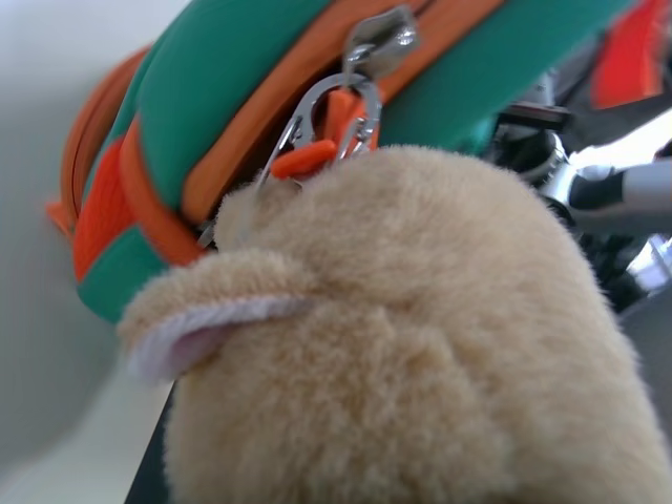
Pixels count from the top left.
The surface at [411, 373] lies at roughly 4.7 centimeters from the camera.
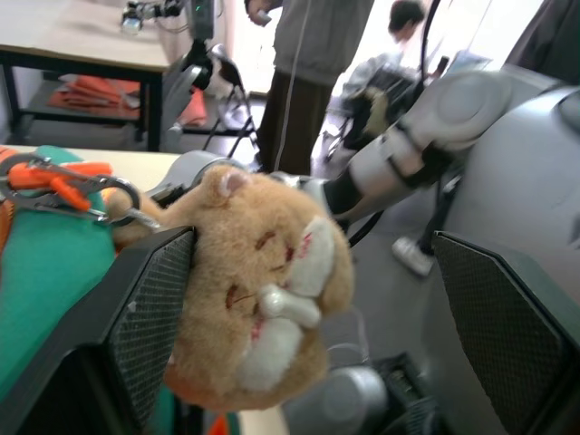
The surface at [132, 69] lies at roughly 97.6 centimeters from the camera.
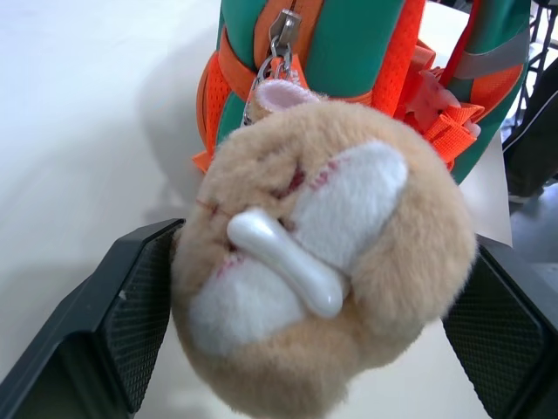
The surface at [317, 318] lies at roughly 6.6 centimeters from the camera.
